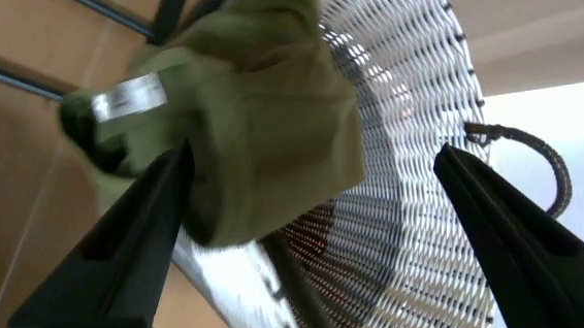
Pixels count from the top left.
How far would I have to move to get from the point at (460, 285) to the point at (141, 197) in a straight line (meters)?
0.411 m
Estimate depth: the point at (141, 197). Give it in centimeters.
12.1 cm
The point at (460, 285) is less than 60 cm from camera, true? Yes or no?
Yes
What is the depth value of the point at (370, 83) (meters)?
0.453 m
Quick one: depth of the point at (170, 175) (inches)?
5.3 in
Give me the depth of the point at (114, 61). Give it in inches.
21.8 in
